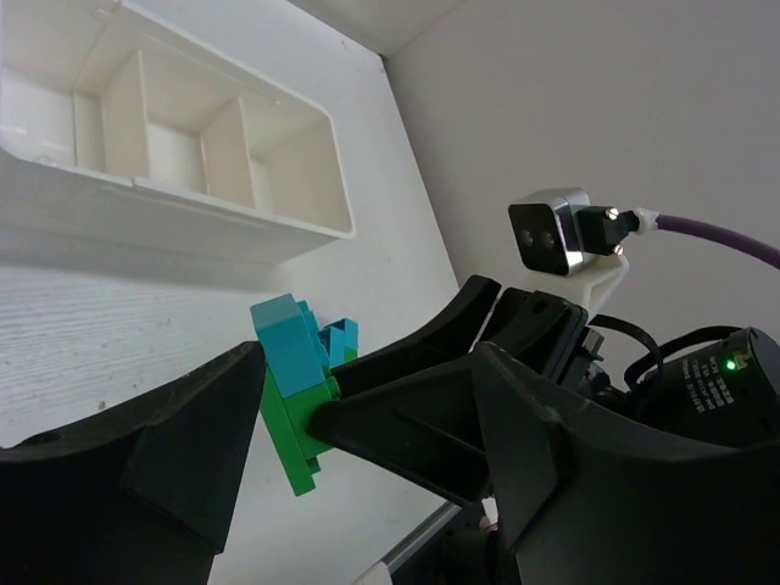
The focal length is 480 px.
Input: Which way, and how far, should the hand shift sideways to be centered on the teal brick seen at 290,345?
[A] left: 0.035 m
[B] right: 0.035 m
Output: A
Input: How far forward is the teal brick seen at 290,345, measured from the fingertips along where the gripper points?
[A] 0.007 m
[B] 0.013 m
[C] 0.003 m
[D] 0.025 m
Output: D
